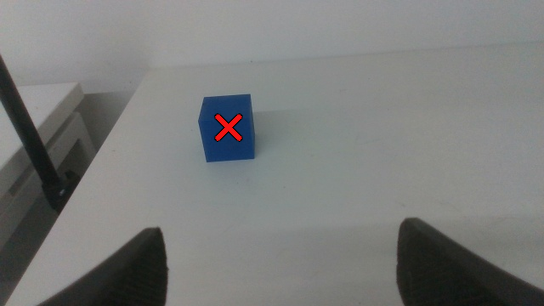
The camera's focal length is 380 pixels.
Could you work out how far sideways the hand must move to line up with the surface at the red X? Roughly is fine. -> 5 cm left.
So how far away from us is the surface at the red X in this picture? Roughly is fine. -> 37 cm.
